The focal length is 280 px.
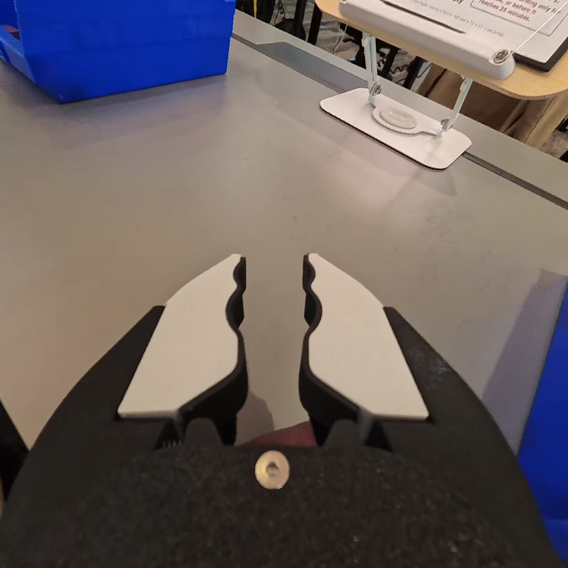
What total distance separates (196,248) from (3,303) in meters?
0.131

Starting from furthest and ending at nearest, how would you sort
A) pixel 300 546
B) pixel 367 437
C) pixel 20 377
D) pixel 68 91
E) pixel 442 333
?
pixel 68 91
pixel 442 333
pixel 20 377
pixel 367 437
pixel 300 546

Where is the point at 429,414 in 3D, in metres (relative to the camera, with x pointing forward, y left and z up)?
(0.064, -0.033, -0.029)

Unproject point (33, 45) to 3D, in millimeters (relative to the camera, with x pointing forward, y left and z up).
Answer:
(264, 251, 238)

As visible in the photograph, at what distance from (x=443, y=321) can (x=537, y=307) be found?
11.0 centimetres

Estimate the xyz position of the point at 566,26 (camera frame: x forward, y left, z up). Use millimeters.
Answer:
(261, -262, 239)

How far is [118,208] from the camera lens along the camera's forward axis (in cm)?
24.3

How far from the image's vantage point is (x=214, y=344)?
0.079m

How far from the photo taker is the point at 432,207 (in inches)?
13.29

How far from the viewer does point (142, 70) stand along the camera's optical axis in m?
0.356

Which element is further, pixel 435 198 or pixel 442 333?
pixel 435 198

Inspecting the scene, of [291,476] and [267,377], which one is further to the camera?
[267,377]

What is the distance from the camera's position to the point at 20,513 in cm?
4.6

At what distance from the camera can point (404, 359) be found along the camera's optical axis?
3.02 inches

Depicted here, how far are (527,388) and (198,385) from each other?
10.09 inches

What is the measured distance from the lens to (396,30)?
31.1cm

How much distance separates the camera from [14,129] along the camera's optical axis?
0.909ft

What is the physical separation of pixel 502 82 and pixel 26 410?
18.95 inches

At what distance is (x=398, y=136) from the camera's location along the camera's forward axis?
430 millimetres

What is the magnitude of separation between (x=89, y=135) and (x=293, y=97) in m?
0.313

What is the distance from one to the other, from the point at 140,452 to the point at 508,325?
296mm

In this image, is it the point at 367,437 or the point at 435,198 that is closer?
the point at 367,437

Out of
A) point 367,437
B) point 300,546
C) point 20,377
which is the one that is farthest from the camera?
point 20,377
